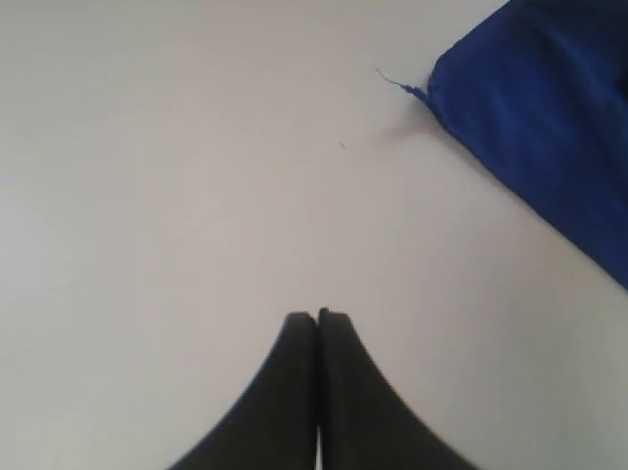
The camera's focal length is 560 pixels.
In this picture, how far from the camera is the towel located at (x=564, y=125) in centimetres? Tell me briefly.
Its depth is about 42.3 cm.
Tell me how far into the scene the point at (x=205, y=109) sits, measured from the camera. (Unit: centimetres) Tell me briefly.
The point at (x=205, y=109) sits about 42.5 cm away.
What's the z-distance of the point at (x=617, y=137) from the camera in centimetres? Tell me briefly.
Maybe 41.6 cm.
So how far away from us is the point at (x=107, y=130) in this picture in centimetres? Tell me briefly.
I'd say 41.2 cm.
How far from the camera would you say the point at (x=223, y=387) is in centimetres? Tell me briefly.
33.5 cm or so.
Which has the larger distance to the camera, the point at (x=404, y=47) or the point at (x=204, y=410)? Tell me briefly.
The point at (x=404, y=47) is farther.
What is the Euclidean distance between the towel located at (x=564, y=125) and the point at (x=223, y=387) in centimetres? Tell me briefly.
The distance is about 30.6 cm.
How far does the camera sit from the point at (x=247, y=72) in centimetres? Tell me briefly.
Its depth is about 44.4 cm.
